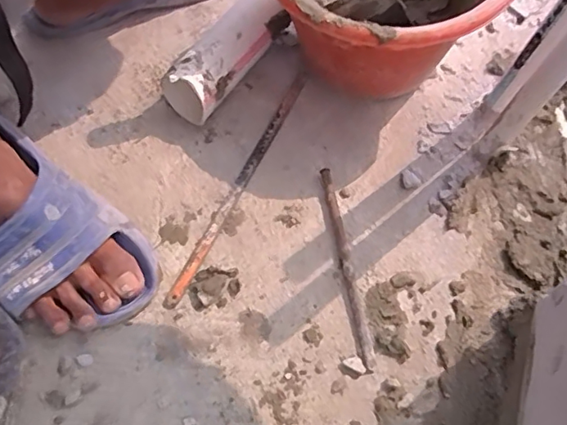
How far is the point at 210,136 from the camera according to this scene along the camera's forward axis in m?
0.577

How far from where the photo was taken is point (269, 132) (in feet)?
1.914

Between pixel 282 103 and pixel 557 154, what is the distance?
0.305m

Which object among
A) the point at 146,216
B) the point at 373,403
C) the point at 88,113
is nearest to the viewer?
the point at 373,403

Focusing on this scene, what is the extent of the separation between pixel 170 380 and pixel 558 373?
297 mm

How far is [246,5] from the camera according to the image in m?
0.592

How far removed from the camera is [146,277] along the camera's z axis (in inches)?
18.78

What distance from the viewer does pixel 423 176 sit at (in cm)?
56.9

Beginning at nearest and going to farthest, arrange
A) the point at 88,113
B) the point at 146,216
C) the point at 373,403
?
the point at 373,403, the point at 146,216, the point at 88,113

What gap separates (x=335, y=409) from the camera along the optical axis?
45.1 cm

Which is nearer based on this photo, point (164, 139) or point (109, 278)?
point (109, 278)

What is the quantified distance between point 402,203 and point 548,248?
0.482 feet

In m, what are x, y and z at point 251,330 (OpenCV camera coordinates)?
(-0.028, 0.104, 0.477)

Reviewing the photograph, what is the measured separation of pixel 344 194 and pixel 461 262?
131 mm

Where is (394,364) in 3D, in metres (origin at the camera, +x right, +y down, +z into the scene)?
(0.096, 0.131, 0.471)

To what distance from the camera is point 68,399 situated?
43.6 cm

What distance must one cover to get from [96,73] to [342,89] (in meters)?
0.275

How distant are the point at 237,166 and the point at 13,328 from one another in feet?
0.838

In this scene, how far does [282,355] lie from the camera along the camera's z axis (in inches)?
18.45

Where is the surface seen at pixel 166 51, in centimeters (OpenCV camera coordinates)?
(-13.7, -18.8, 63.4)

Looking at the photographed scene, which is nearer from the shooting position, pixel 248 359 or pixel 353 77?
pixel 248 359

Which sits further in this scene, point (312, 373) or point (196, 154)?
point (196, 154)

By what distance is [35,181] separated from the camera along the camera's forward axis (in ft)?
1.482
